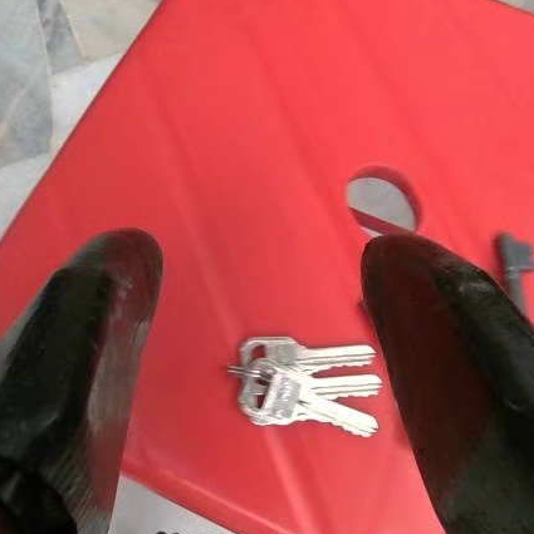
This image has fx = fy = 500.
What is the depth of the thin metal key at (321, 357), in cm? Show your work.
Actual size: about 4.5 cm
Edge pixels: (240, 349), (371, 362)
Size in the image = sqrt((371 - 240)^2 + (362 - 349)^2) = 132 px
Depth = focal length * actual size / size in the image = 500 * 4.5 / 132 = 17.0 cm
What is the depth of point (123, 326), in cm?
7.0
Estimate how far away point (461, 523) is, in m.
0.067
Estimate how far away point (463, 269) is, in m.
0.072
